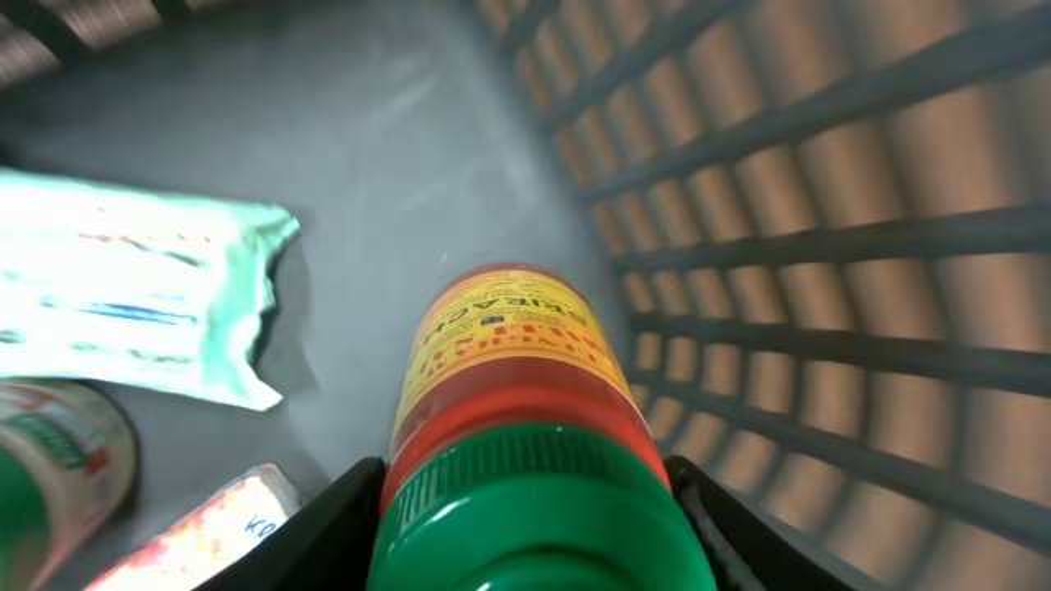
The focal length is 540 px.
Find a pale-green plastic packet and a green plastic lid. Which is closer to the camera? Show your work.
Pale-green plastic packet: pixel (137, 289), depth ~ 18.0 cm
Green plastic lid: pixel (534, 509), depth ~ 6.2 cm
Depths: 6.2 < 18.0
Answer: green plastic lid
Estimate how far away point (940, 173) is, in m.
0.109
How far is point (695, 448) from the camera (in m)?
0.202
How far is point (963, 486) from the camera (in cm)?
12.6
